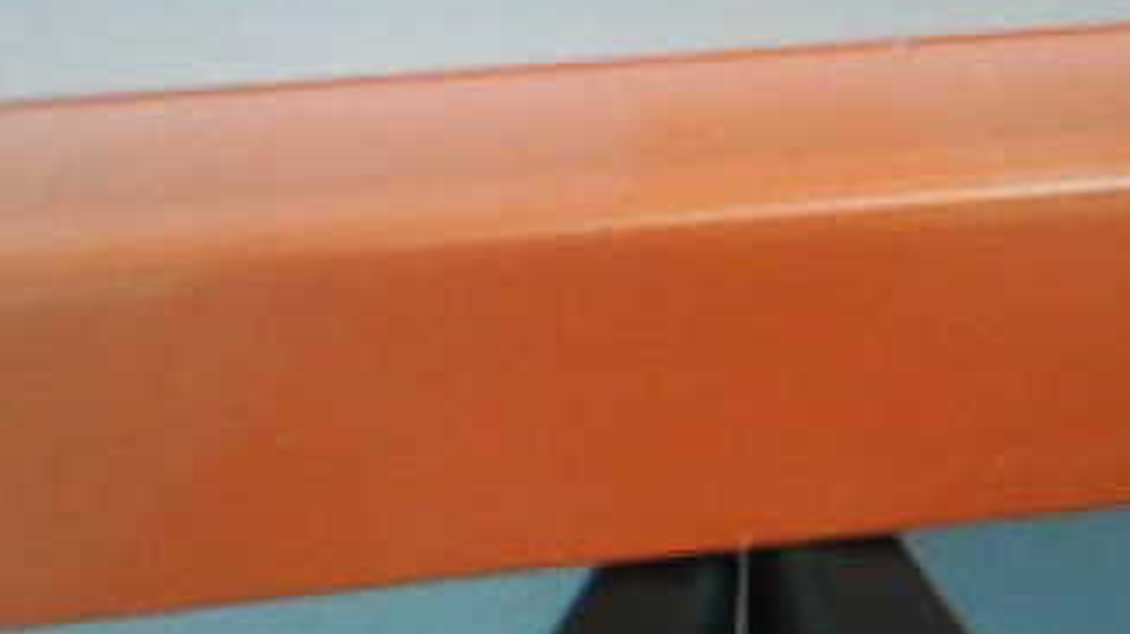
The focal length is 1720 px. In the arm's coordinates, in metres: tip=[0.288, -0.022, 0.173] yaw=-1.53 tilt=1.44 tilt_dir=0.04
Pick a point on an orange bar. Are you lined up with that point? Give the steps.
Orange bar: pixel (36, 362)
Where the gripper would land if lowered vertically: (751, 568)
Error right in the image ≈ -0.038 m
Error up in the image ≈ -0.017 m, after correcting for the viewing angle (in raw pixels, the point is above the landing spot)
Image right, in the arm's axes = (cos(yaw), sin(yaw)) = (cos(-1.53), sin(-1.53)) = (0.041, -0.999)
Image up, in the arm's axes = (-sin(yaw), cos(yaw)) = (0.999, 0.041)
Move = error right × image right + error up × image up = -0.038 × (0.041, -0.999) + (-0.017) × (0.999, 0.041) = (-0.019, 0.037) m
Goal = tip + move = (0.288, -0.022) + (-0.019, 0.037) = (0.269, 0.015) m
Distance to move = √((-0.019)² + 0.037²) = 0.042 m
Lined up (within 0.02 m)? 0.042 ≥ 0.02, so no
